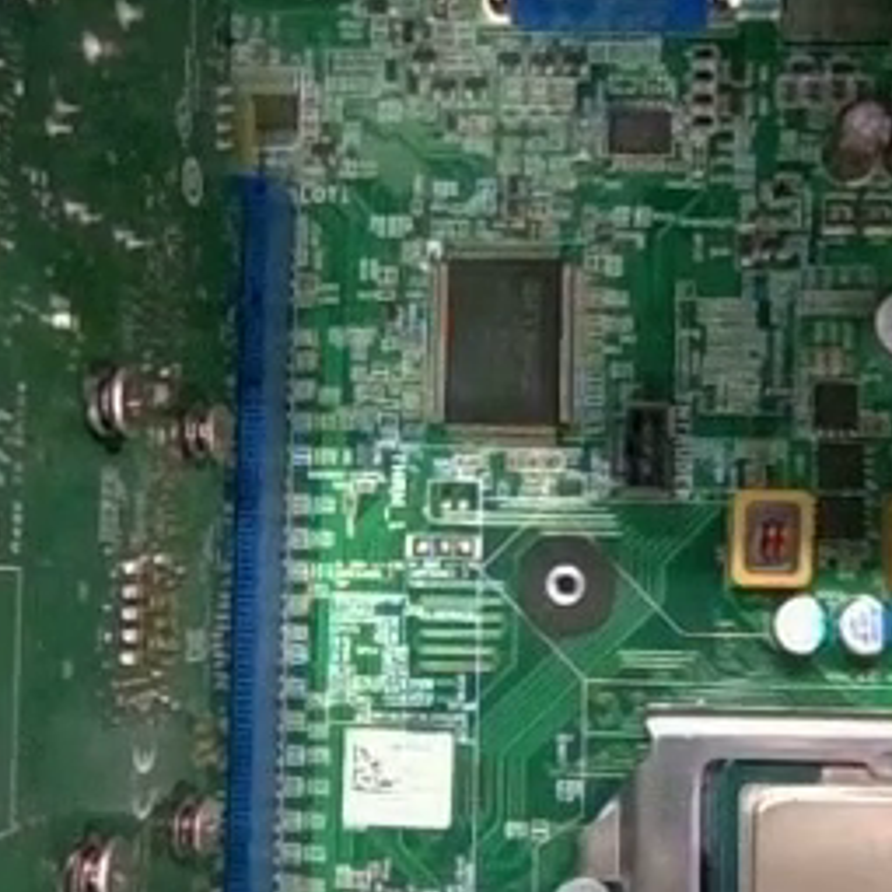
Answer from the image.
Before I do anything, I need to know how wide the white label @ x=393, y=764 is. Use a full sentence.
Edge to edge, the white label @ x=393, y=764 spans 0.5 in.

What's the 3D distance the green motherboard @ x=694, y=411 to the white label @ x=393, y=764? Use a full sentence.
A string stretched from the green motherboard @ x=694, y=411 to the white label @ x=393, y=764 would measure 2.2 in.

